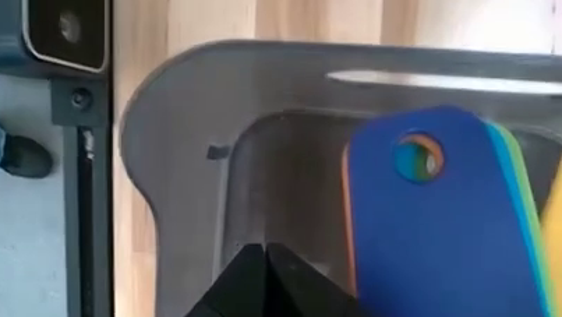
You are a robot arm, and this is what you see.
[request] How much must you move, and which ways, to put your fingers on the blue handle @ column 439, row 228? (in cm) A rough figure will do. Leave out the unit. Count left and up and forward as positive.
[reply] -3, +2, -1
